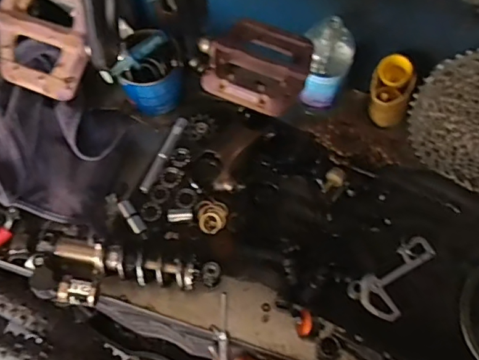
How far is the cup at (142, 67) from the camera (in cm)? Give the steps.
Edge pixels: (148, 29), (148, 115)
Actual size ≈ 13.0 cm
Apparent size = 115 − 29 = 86 px
Focal length ≈ 490 px
Distance = focal length × actual size / apparent size = 490 × 13.0 / 86 = 74.1 cm
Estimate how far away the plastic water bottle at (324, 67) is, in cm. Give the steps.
Edge pixels: (331, 16), (323, 108)
Actual size ≈ 13.3 cm
Apparent size = √((331 − 323)² + (108 − 16)²) = 92 px
Distance = focal length × actual size / apparent size = 490 × 13.3 / 92 = 70.8 cm
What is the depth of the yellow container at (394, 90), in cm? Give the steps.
Edge pixels: (402, 54), (378, 126)
Actual size ≈ 11.0 cm
Apparent size = √((402 − 378)² + (126 − 54)²) = 76 px
Distance = focal length × actual size / apparent size = 490 × 11.0 / 76 = 70.9 cm
